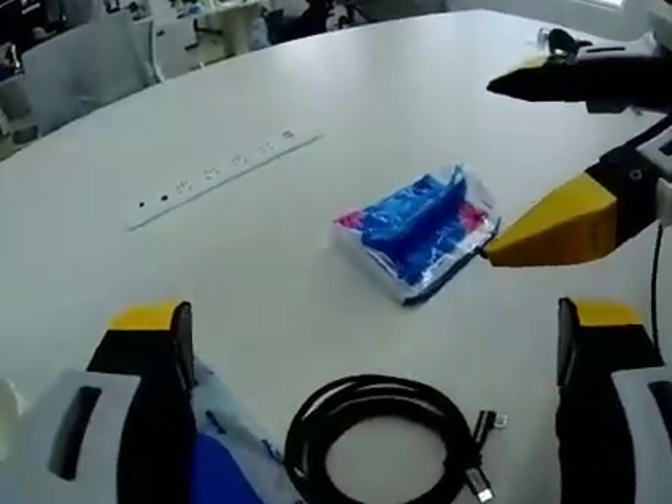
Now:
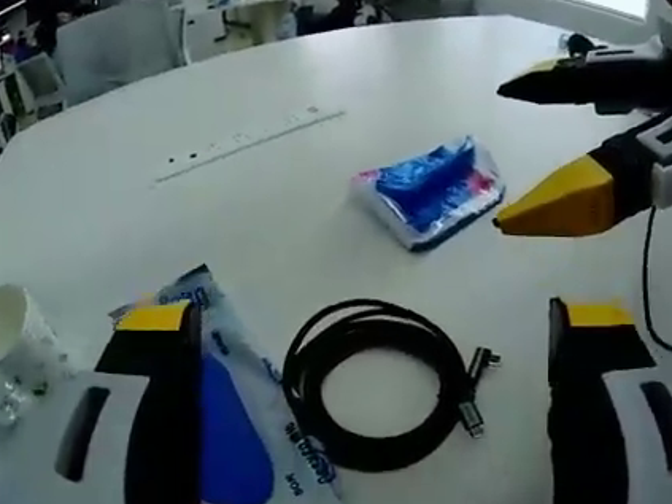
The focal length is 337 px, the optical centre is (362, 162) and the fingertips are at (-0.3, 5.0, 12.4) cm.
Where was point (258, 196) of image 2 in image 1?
[236, 244]
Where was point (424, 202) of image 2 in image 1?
[414, 247]
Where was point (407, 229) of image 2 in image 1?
[398, 283]
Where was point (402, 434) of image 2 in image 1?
[410, 502]
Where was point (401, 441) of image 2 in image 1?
out of view
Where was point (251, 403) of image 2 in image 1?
[257, 482]
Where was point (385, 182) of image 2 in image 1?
[371, 230]
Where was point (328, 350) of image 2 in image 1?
[330, 421]
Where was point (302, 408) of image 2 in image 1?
[307, 485]
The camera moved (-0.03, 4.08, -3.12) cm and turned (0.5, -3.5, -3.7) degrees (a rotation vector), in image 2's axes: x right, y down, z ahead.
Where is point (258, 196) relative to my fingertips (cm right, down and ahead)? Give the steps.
Same point in image 1: (236, 244)
Lens distortion: too large to triangulate
Estimated depth ≈ 33.8 cm
Right of the camera ≈ -10.9 cm
Down from the camera ≈ 3.5 cm
Offset = (right, down, depth) − fingertips = (-10.9, 3.5, 33.8) − (-0.3, 5.0, 12.4) = (-10.6, -1.5, 21.4) cm
Is that point where the fingertips would close? no
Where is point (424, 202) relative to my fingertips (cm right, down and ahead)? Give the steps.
Same point in image 1: (414, 247)
Lens distortion: small
Without the rotation = (414, 247) rotated by (-0.5, 3.5, 3.7) degrees = (430, 255)
Shift in y = 255 − 202 = 53 px
Pixels from centre = 255 − 162 = 93 px
Depth = (focal length × move down − pixels from centre × move ahead) / shift = (337 × 4.08 − 93 × (-3.12)) / 53 = (1374.96 − (-290.16)) / 53 = 1665.12 / 53 = 31.4 cm
Right of the camera = (x − centre x) × depth / focal length = (424 − 362) × 31.4 / 337 = 5.8 cm
Down from the camera = (y − centre y) × depth / focal length = (202 − 162) × 31.4 / 337 = 3.7 cm
Offset = (right, down, depth) − fingertips = (5.8, 3.7, 31.4) − (-0.3, 5.0, 12.4) = (6.1, -1.3, 19.0) cm
Is that point where the fingertips would close? no
